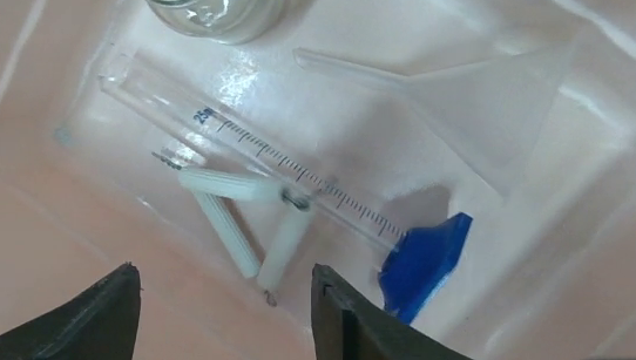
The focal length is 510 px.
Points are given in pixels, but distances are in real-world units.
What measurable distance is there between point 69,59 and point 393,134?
15.1 centimetres

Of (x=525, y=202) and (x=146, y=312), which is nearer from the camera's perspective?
(x=146, y=312)

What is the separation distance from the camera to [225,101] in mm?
233

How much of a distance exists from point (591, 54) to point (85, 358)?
193 millimetres

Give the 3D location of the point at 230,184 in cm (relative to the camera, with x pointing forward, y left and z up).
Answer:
(21.8, 3.9, -0.2)

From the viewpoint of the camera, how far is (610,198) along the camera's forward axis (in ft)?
0.75

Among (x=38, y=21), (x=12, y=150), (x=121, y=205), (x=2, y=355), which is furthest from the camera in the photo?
(x=121, y=205)

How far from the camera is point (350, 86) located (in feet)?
0.75

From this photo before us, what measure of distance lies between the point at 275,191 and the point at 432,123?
0.242ft

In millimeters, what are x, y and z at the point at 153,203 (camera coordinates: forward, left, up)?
(244, 83, -12)

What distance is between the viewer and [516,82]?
0.22 meters

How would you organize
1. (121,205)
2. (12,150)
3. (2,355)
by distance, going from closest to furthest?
(2,355) < (12,150) < (121,205)

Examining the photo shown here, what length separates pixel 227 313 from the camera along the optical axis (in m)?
0.23

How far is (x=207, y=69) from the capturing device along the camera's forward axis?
23.1 cm

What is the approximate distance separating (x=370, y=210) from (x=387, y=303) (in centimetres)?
4.5

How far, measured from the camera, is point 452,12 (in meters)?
0.22

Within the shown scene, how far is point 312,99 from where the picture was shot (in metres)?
0.23

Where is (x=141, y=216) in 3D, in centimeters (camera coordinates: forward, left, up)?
(24.4, 8.9, -1.8)

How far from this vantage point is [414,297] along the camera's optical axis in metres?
0.20

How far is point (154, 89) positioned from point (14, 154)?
7.1 centimetres

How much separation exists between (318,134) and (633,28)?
11.6 centimetres

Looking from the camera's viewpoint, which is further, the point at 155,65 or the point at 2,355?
the point at 155,65

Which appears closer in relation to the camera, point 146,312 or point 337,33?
point 146,312
